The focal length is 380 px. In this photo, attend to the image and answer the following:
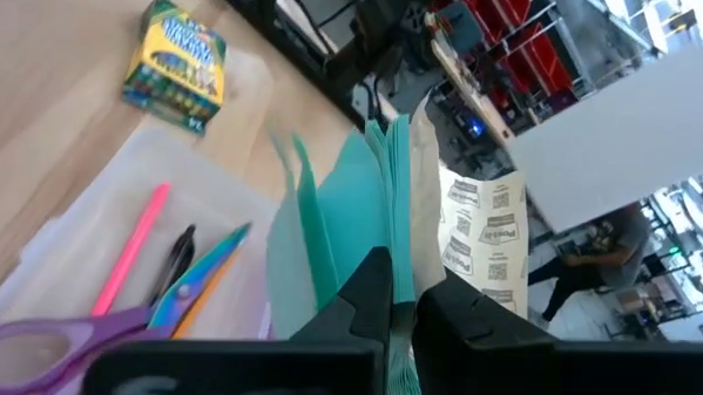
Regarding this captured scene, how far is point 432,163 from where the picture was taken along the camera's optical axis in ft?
0.350

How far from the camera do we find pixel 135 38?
13.09 inches

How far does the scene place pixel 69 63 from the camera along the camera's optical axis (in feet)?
0.897

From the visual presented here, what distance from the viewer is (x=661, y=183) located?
45.9 cm

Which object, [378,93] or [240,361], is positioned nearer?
[240,361]

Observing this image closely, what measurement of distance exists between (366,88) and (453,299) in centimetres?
56.3

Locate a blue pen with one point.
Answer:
(209, 263)

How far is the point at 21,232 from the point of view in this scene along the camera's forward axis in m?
0.206

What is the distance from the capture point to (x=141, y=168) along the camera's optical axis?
27.3cm

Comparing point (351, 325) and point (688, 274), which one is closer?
point (351, 325)

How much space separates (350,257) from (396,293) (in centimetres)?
2.9

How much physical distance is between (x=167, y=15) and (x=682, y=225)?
4.906m

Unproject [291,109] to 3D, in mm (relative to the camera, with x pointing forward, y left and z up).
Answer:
(477, 75, 110)

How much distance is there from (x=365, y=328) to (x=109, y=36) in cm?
35.5

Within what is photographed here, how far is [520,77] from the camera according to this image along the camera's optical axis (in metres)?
3.827

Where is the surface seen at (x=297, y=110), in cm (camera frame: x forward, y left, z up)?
(48.6, 6.8, 11.0)

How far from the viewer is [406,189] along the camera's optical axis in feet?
0.325

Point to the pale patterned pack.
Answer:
(479, 235)

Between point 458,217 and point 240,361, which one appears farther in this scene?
point 458,217
